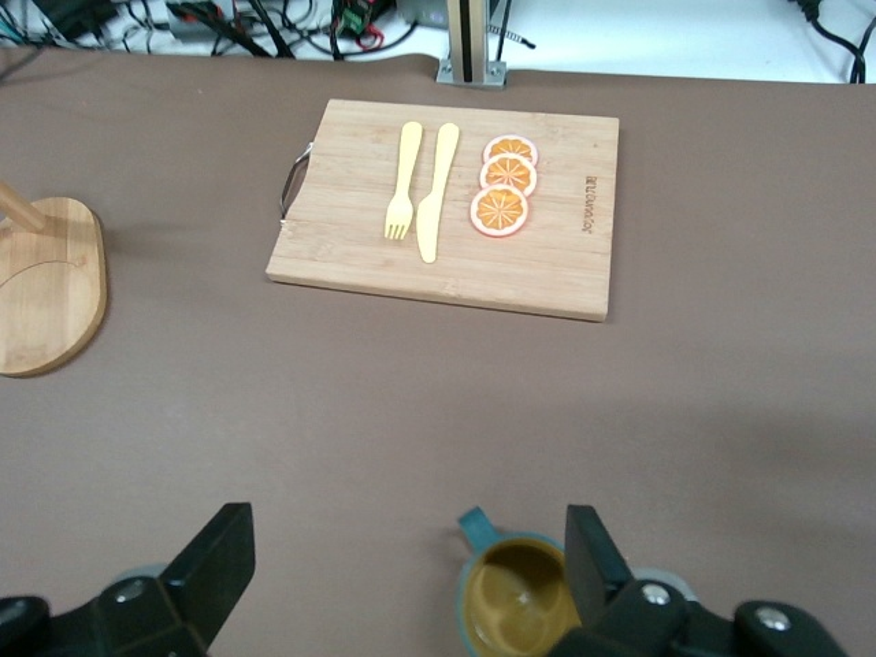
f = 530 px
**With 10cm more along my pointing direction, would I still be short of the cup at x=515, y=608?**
yes

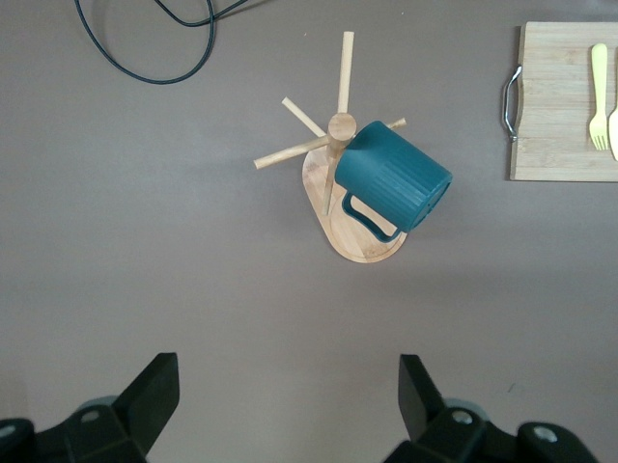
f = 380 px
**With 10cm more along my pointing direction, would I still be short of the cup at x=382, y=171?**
yes

